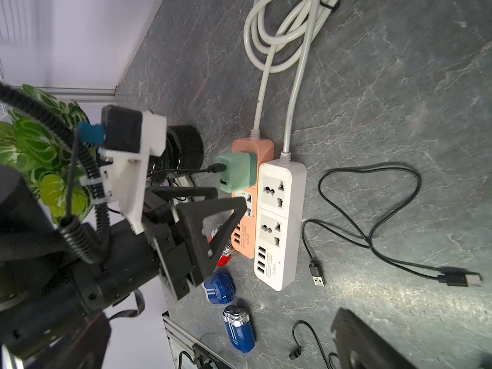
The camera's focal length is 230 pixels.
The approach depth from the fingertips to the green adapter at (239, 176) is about twenty centimetres.
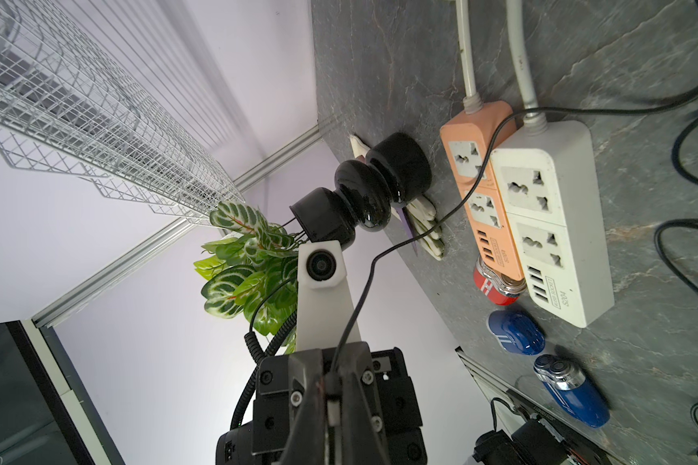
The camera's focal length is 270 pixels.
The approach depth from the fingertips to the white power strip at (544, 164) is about eleven centimetres.
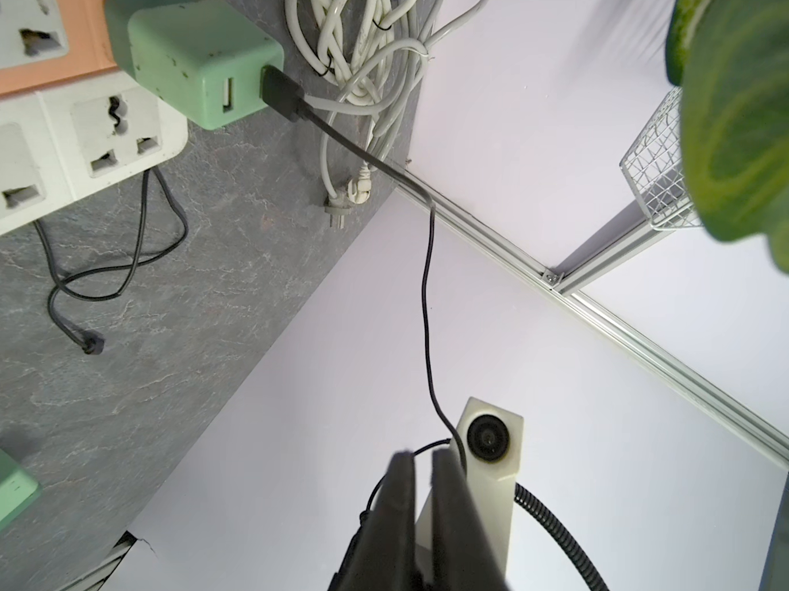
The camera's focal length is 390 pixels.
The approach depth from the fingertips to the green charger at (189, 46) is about eight centimetres.
